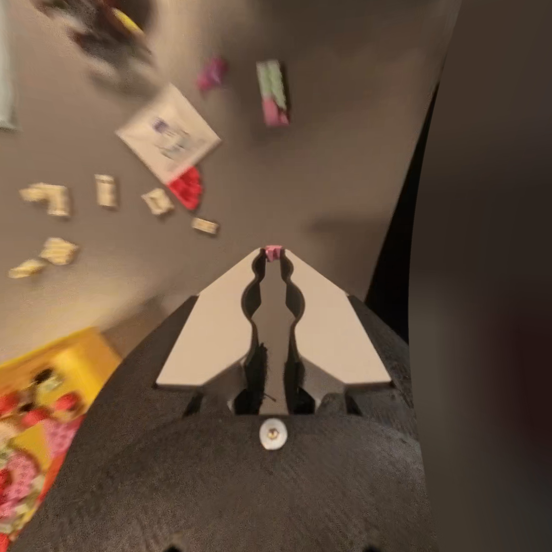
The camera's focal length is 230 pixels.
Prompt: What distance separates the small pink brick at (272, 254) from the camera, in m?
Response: 0.150 m from the camera.

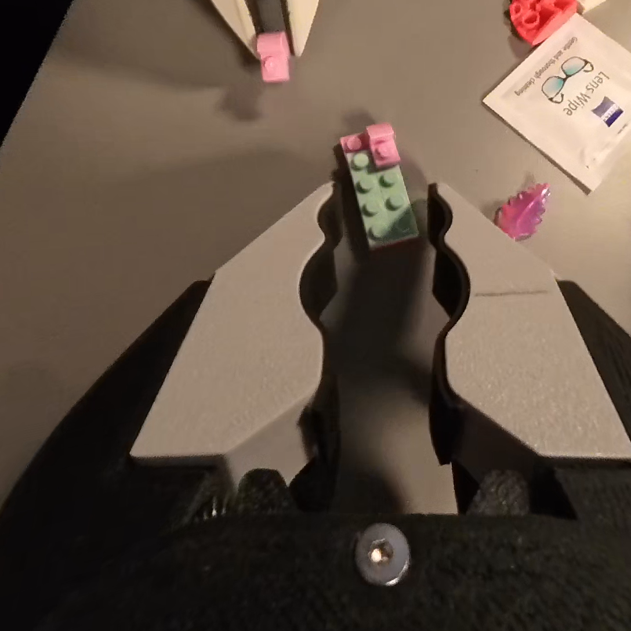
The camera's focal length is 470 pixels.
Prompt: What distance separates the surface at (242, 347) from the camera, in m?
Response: 0.085 m from the camera.

